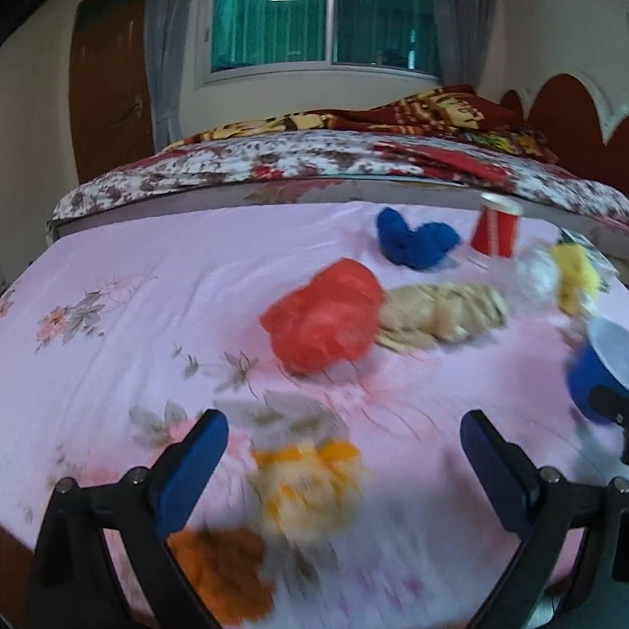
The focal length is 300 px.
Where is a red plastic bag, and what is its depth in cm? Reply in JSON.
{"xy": [321, 324], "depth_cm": 16.4}
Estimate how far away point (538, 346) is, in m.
0.22
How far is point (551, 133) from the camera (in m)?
1.00
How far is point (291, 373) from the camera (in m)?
0.20
